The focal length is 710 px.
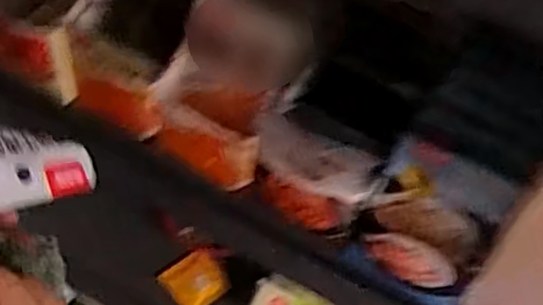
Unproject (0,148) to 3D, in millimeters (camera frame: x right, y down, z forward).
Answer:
(-109, -2, 282)

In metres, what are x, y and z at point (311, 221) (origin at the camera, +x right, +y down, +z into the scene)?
(0.030, 0.052, 0.538)

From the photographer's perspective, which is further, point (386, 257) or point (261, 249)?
point (261, 249)

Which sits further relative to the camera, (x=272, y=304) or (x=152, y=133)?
(x=272, y=304)

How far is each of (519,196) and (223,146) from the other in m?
0.21

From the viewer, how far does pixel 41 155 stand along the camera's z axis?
301 mm

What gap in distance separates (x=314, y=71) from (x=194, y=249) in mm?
375

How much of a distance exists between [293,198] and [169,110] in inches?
4.57

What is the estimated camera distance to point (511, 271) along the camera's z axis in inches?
18.80

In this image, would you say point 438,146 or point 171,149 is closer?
point 438,146

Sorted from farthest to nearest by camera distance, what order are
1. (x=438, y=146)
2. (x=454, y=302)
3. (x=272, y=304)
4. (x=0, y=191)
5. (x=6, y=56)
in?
(x=272, y=304)
(x=6, y=56)
(x=454, y=302)
(x=438, y=146)
(x=0, y=191)

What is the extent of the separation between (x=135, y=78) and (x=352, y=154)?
0.17 meters

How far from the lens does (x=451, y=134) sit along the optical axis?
0.47m

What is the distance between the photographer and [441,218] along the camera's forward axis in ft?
1.63

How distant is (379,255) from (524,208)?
0.12 m

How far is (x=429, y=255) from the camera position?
496mm

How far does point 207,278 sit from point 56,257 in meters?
0.51

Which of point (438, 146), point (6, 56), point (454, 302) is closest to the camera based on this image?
point (438, 146)

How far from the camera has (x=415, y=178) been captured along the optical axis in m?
0.50

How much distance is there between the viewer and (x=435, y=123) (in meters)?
0.48

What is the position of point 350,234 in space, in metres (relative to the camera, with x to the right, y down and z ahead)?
(0.058, 0.060, 0.527)

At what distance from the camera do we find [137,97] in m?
0.54

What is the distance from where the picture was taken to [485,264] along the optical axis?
48.6cm
